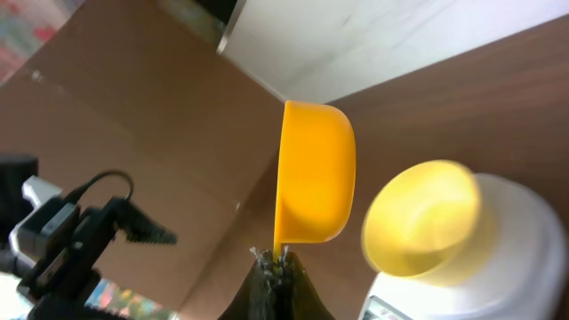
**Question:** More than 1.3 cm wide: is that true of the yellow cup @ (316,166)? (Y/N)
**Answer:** Y

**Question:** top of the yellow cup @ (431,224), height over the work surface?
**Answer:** Its top is 8.8 cm up.

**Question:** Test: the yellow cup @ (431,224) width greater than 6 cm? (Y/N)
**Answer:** Y

